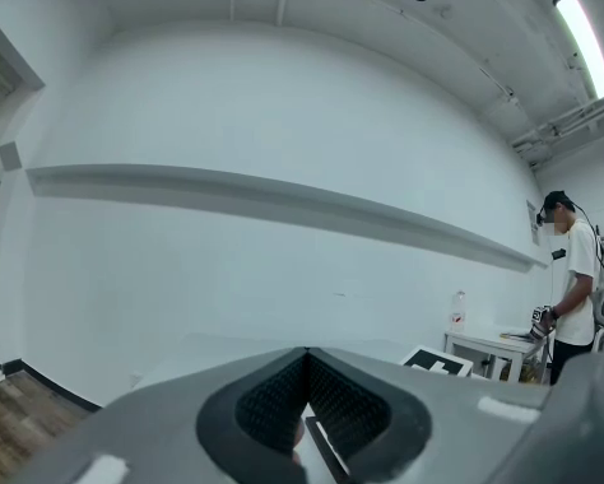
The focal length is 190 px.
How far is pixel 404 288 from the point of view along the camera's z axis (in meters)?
1.05

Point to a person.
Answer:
(575, 284)

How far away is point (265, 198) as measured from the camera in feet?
3.16

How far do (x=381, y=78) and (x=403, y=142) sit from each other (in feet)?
2.07

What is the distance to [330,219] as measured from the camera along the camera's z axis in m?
1.02

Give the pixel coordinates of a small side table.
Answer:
(495, 340)

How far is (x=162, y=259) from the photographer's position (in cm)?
80.9

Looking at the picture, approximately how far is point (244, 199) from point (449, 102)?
208.3 cm

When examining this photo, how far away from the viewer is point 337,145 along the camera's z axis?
93.5 centimetres

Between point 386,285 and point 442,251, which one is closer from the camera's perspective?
point 386,285

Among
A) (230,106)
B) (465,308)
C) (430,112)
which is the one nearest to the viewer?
(230,106)

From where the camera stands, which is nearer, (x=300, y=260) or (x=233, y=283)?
(x=233, y=283)

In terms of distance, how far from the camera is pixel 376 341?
35.98 inches

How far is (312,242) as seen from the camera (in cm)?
97.7

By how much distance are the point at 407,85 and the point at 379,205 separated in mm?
1216

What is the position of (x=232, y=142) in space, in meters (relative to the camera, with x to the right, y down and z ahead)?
(-0.324, -0.471, 0.821)

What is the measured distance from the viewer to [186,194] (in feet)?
2.90

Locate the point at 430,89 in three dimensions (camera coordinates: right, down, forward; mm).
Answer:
(1159, -1409, 1303)

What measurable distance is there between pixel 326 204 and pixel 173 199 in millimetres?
795
